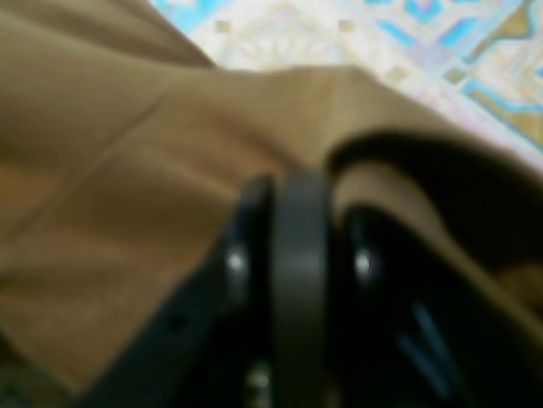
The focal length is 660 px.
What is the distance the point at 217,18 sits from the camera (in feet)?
0.94

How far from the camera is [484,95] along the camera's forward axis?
0.852 ft

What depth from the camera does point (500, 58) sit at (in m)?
0.27

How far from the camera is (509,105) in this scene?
0.26 m

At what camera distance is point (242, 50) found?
0.904 ft
